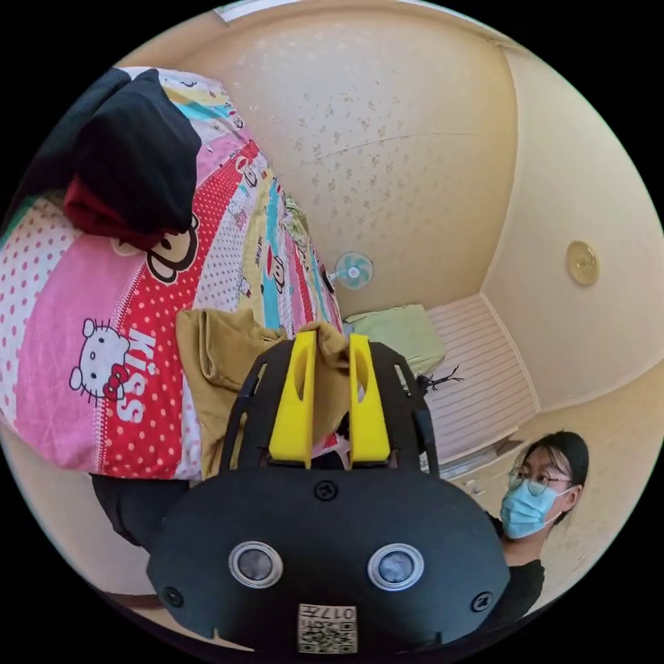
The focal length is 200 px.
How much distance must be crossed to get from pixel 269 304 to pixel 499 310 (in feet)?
11.62

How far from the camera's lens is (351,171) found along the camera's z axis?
130.0 cm

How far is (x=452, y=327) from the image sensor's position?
2903 millimetres

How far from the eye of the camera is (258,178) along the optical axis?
86.4 centimetres

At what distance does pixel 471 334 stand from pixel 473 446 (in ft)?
5.69

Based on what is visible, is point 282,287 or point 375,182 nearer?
point 282,287

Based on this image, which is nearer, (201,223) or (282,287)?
(201,223)

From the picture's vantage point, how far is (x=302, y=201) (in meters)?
1.47

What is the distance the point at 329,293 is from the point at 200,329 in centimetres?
172.2

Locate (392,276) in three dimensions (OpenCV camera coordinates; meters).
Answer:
(0.786, -0.847, 2.471)

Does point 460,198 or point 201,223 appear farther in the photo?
point 460,198

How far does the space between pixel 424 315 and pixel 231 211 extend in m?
2.95

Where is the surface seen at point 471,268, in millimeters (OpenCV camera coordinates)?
(2132, -1097, 2468)

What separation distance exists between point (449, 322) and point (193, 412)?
11.493ft

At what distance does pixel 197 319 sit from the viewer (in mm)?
293

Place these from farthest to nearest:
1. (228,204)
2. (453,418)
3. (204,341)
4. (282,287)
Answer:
(453,418) > (282,287) > (228,204) > (204,341)

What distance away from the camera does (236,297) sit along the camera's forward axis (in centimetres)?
47.4

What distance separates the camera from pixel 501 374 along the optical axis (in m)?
2.29

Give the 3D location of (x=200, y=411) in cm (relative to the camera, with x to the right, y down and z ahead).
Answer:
(-21.1, 11.3, 25.5)

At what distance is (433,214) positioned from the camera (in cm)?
171.8

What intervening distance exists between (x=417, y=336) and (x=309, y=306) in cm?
213.1

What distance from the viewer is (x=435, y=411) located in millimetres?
2406

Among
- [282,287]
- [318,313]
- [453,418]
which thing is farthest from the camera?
[453,418]
